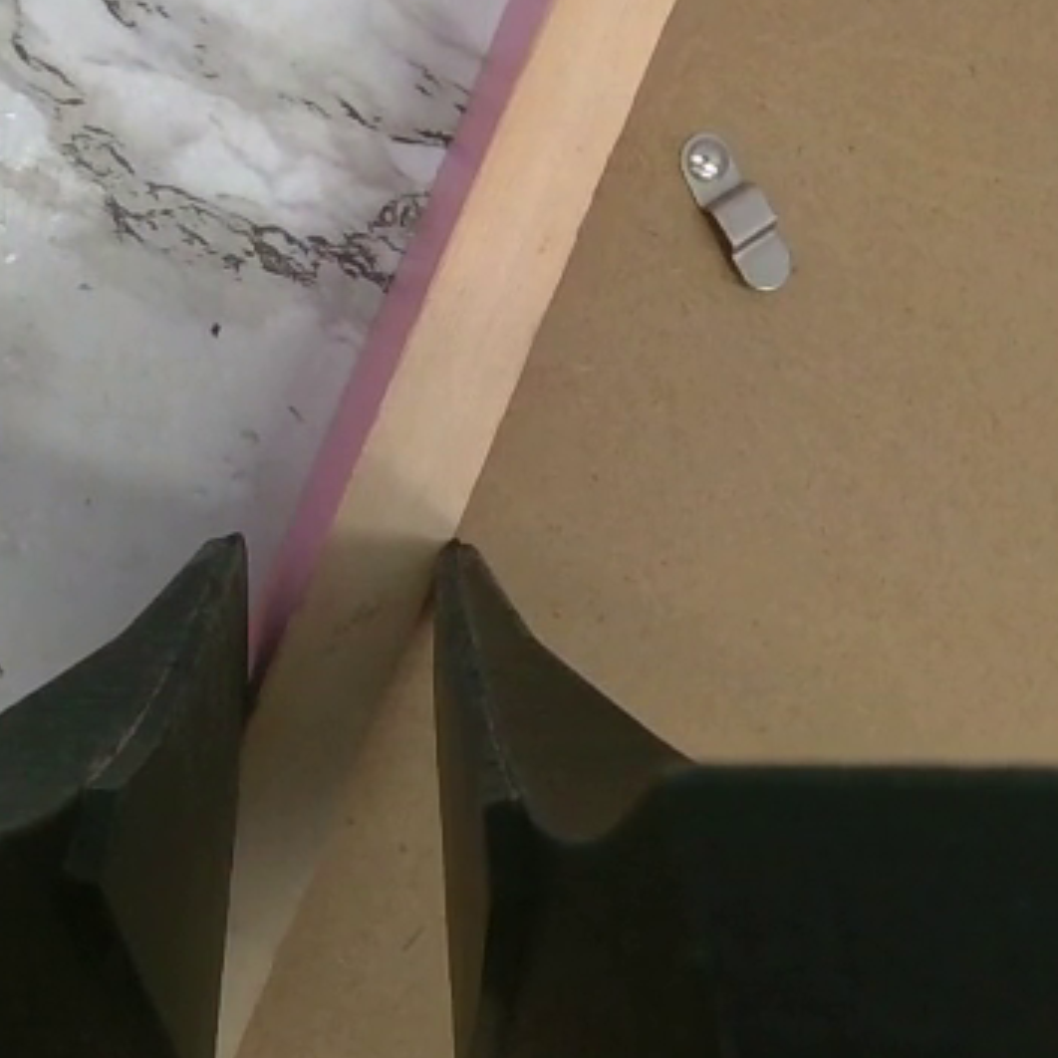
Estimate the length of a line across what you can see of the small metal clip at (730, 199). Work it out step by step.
Actual size ≈ 2.4 cm
Edges: (693, 136), (781, 285)
Size in the image = sqrt((781 - 693)^2 + (285 - 136)^2) = 173 px
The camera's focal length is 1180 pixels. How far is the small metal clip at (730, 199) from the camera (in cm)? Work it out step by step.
Depth = focal length * actual size / size in the image = 1180 * 2.4 / 173 = 16.4 cm
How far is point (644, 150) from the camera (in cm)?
15.5
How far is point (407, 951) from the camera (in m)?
0.156
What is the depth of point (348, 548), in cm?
14.8
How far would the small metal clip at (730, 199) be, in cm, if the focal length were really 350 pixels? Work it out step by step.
Depth = focal length * actual size / size in the image = 350 * 2.4 / 173 = 4.9 cm
